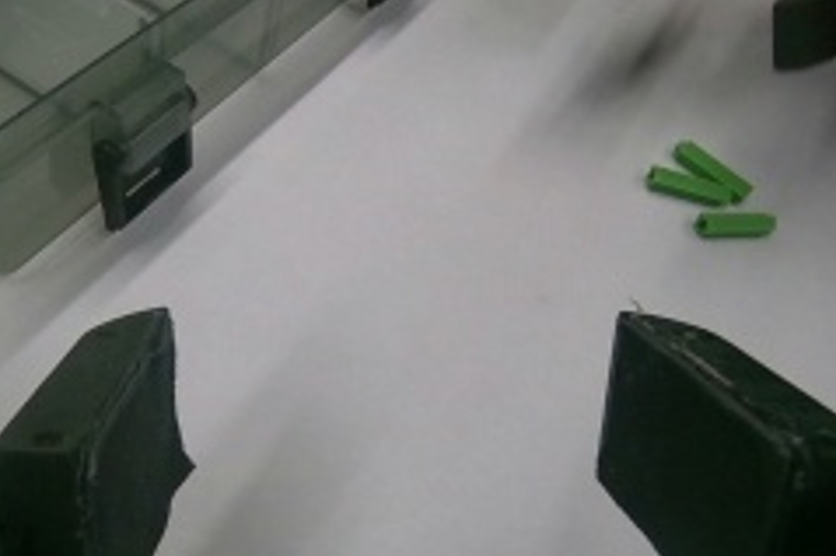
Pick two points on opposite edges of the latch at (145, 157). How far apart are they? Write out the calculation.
Physical span ≈ 2.8 cm
Edge pixels: (145, 82), (145, 208)
Span in pixels = 208 − 82 = 126 px
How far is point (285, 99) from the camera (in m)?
0.21
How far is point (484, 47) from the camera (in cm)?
23.9
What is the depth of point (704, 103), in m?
0.25
